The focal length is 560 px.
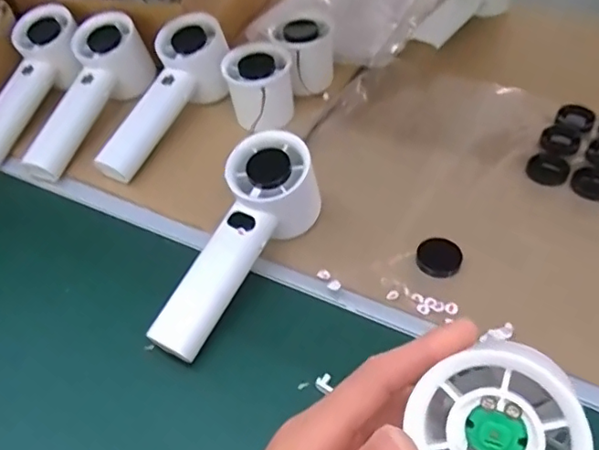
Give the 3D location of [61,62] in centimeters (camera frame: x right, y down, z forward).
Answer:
(-21.4, -14.6, 50.7)

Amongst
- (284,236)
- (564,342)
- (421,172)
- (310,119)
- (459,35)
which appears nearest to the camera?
(564,342)

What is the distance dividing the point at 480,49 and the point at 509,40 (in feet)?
0.10

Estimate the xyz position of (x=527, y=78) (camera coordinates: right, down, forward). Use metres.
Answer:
(0.216, -0.139, 0.535)

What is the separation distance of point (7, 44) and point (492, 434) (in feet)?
1.67

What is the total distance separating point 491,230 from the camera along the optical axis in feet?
1.30

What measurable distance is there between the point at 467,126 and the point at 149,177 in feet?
0.87

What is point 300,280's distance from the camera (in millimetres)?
377

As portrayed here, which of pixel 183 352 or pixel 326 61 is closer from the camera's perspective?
pixel 183 352

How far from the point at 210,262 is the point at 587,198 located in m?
0.27

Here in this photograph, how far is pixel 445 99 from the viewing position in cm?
50.8

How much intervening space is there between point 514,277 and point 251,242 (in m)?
0.17

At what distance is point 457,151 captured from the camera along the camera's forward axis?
446 mm

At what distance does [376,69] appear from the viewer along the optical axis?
0.52 meters

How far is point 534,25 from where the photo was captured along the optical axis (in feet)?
1.80

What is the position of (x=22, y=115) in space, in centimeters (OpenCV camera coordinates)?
(-24.5, -9.7, 49.9)

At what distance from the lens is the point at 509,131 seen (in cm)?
45.7

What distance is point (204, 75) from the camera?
477 mm

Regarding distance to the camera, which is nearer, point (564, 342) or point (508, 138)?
point (564, 342)

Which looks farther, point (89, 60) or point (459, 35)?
point (459, 35)

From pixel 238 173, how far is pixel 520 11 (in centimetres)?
35.4

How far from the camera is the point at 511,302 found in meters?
0.36

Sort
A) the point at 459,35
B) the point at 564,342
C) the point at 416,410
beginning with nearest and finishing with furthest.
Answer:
the point at 416,410 → the point at 564,342 → the point at 459,35
